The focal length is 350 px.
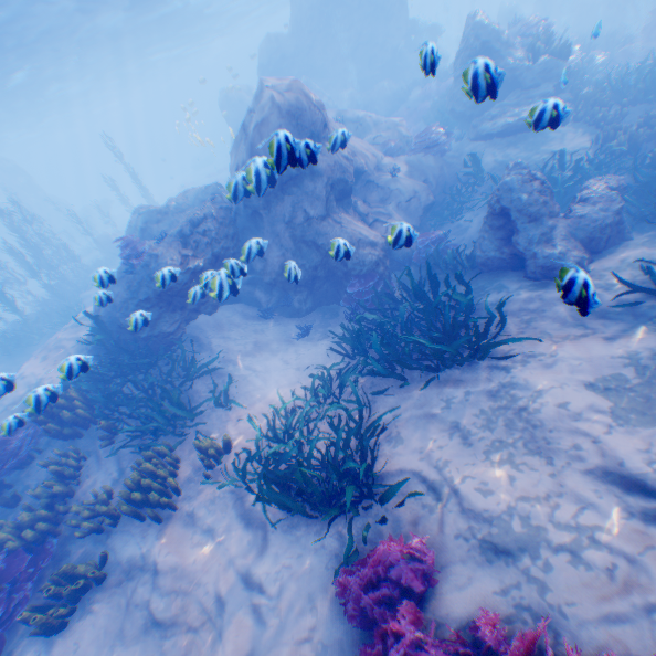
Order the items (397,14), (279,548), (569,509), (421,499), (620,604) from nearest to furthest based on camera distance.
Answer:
1. (620,604)
2. (569,509)
3. (421,499)
4. (279,548)
5. (397,14)

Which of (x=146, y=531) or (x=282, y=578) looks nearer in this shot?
(x=282, y=578)

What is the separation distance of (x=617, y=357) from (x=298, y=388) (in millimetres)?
6338

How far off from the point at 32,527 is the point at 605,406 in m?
10.4

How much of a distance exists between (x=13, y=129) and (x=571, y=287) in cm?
6043

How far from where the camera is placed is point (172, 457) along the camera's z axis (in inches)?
299

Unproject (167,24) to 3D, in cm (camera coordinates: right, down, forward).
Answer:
(-1407, -2652, 3208)

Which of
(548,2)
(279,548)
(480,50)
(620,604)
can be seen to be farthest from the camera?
(548,2)

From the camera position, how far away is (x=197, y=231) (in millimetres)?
9460

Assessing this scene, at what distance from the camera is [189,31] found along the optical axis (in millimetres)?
37905

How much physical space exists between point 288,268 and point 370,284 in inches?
134

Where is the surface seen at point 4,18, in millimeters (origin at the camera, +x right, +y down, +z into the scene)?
(-16010, -15324, 18308)

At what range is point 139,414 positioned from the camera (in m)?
7.91

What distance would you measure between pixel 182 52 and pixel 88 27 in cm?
2693

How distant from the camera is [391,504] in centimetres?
542

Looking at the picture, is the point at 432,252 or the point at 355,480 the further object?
the point at 432,252

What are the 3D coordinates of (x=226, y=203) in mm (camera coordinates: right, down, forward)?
(-2905, -3558, 10348)

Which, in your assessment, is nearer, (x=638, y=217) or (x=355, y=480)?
(x=355, y=480)

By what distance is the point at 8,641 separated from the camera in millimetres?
5941

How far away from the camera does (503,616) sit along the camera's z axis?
3755mm

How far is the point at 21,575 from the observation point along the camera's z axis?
21.3 ft

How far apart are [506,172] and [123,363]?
1051cm

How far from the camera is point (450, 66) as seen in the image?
23.8 m
